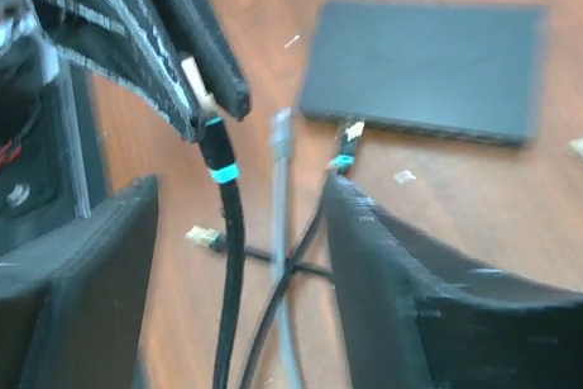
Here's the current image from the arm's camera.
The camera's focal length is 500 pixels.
To group a napkin with the switch, which side of the photo, left or right, should it be placed on?
Right.
Which side of the grey plug located at (278,131), left or right in the camera view, faces away from the switch?
Left.
Taking image rows numbered from the top, is the row of the grey plug located at (278,131) minus the row of the switch negative or positive?
Positive.
Suppose the wrist-camera picture is spun 180 degrees. Of the switch or the grey plug located at (278,131), which ends up closer to the image's top?
The grey plug.
